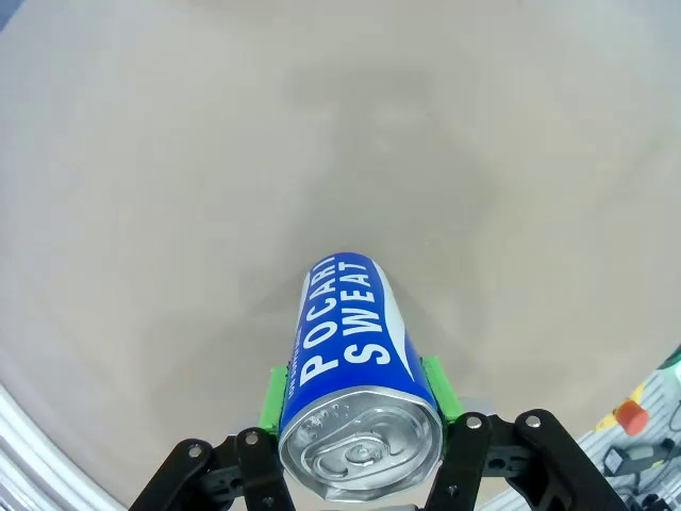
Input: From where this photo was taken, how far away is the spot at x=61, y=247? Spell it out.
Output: two hundred twenty millimetres
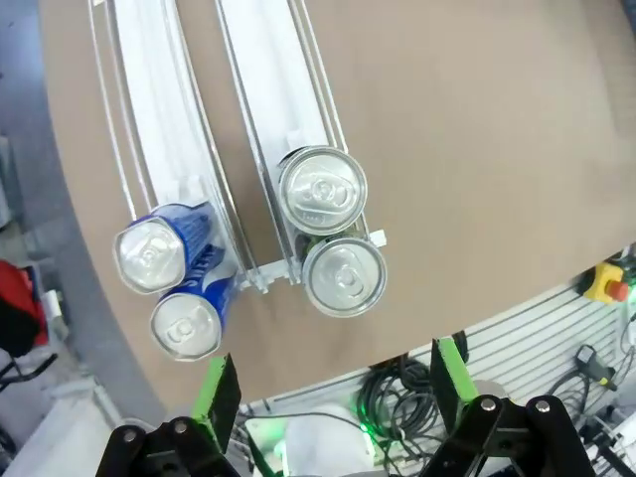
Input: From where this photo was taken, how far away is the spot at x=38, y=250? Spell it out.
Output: one thousand one hundred eighty-three millimetres
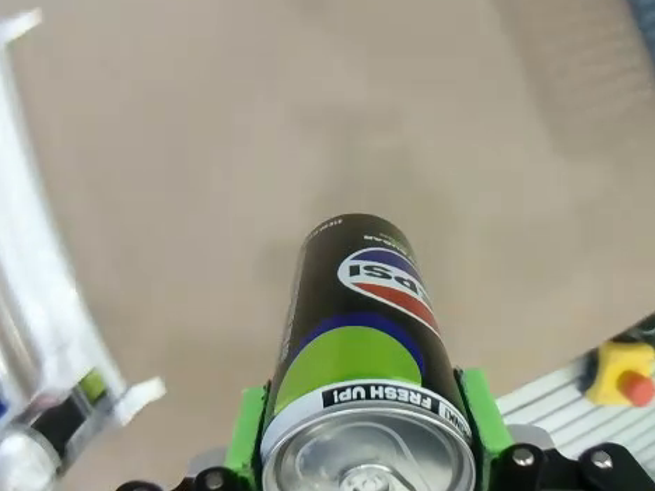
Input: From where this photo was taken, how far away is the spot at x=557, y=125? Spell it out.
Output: four hundred eleven millimetres
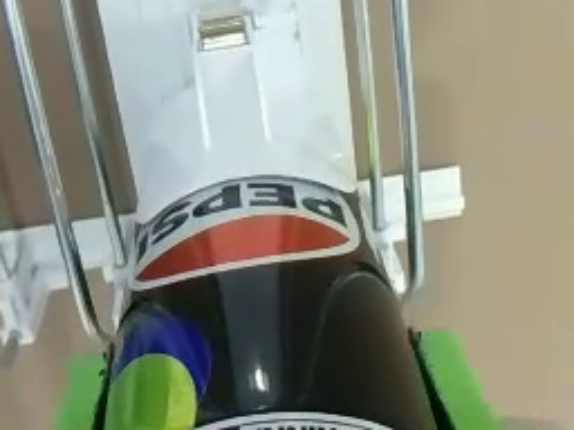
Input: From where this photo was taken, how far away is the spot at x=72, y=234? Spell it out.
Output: two hundred forty-three millimetres
